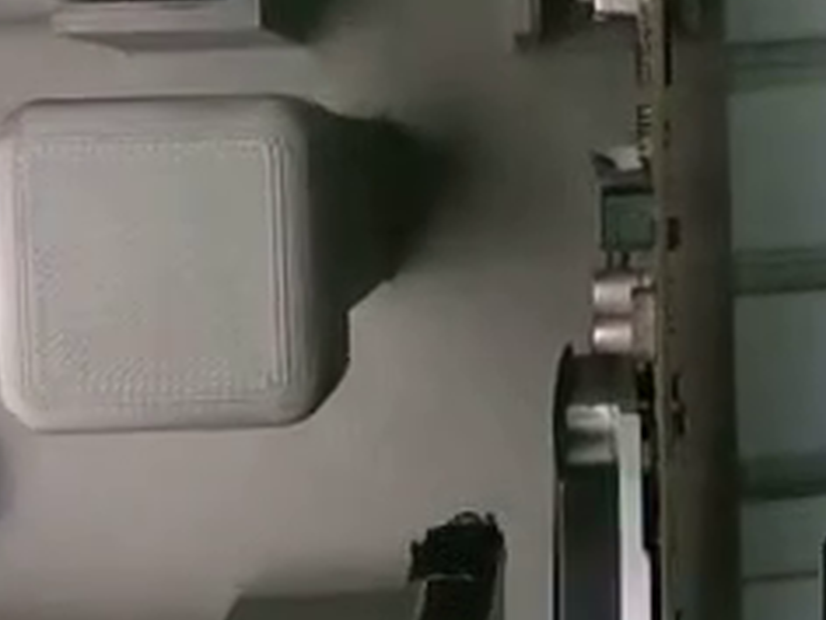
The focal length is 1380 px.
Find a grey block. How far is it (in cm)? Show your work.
Location: (187, 239)
Edges: (186, 98), (195, 424)
Size in pixels = sqrt((195 - 186)^2 + (424 - 98)^2) = 326 px
Real size: about 2.8 cm
Distance = focal length * real size / size in pixels = 1380 * 2.8 / 326 = 11.9 cm
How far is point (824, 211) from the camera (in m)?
0.266
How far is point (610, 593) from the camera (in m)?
0.184
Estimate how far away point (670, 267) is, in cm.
18.1
